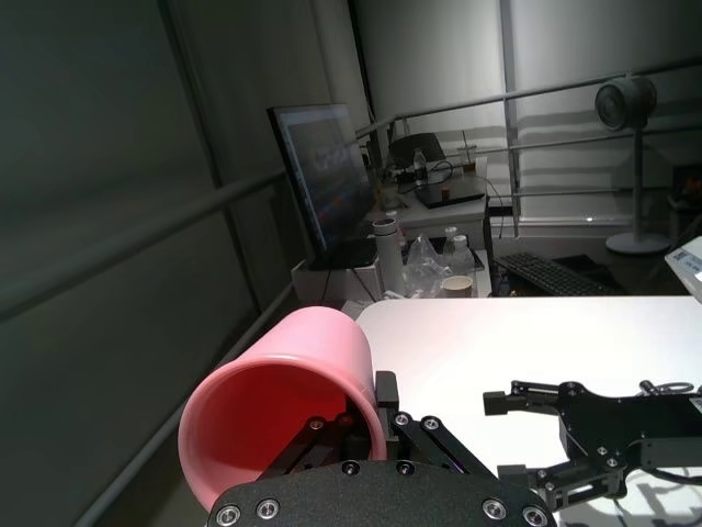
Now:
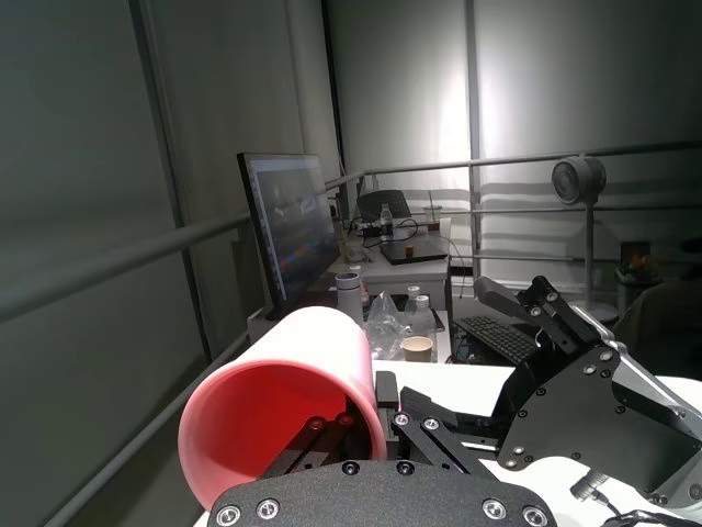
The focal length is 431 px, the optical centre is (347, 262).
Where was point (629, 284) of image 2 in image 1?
[682, 211]
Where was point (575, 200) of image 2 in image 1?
[621, 125]
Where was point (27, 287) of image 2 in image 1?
[94, 250]
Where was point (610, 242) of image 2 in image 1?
[661, 167]
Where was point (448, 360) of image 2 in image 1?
[489, 296]
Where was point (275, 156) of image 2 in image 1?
[304, 108]
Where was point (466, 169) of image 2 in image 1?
[501, 104]
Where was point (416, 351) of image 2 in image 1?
[456, 290]
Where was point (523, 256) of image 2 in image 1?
[566, 190]
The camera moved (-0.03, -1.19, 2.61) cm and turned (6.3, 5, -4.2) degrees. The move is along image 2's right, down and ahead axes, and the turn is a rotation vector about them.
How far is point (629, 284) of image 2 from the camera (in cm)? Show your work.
Match in image 1: (682, 211)
Lens distortion: small
Corrected for the turn = (682, 211) rotated by (-6.3, -5, 4.2) degrees = (625, 282)
Disparity in x = 625 − 629 = -4 px, too small to triangulate
Depth ≈ 241.1 cm
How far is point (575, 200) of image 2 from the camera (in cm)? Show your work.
Match in image 1: (621, 125)
Lens distortion: small
Corrected for the turn = (621, 125) rotated by (-6.3, -5, 4.2) degrees = (572, 198)
Disparity in x = 572 − 575 = -3 px, too small to triangulate
Depth ≈ 240.6 cm
